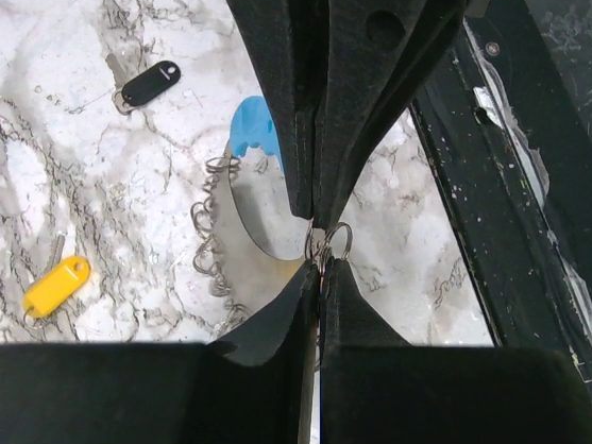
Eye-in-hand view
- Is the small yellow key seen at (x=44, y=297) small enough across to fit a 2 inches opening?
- Yes
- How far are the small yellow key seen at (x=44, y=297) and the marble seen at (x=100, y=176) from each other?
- 9.2 centimeters
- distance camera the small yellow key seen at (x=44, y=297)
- 28.0 centimeters
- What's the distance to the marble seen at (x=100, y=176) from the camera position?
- 30.6 centimeters
